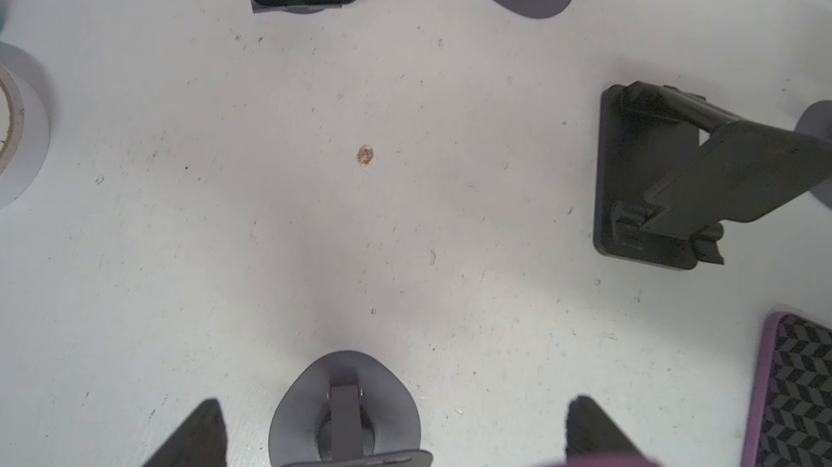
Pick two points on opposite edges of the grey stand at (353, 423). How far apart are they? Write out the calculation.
Real size: about 8.6 cm
Edges: (270, 426), (419, 421)
Apparent size = sqrt((419 - 270)^2 + (426 - 421)^2) = 149 px
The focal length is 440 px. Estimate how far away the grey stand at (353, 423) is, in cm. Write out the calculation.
Distance = focal length * real size / apparent size = 440 * 8.6 / 149 = 25.4 cm
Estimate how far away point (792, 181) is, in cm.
23.0
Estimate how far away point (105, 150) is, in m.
0.277
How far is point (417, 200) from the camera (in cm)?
29.3
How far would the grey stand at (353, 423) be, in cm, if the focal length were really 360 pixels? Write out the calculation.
Distance = focal length * real size / apparent size = 360 * 8.6 / 149 = 20.8 cm
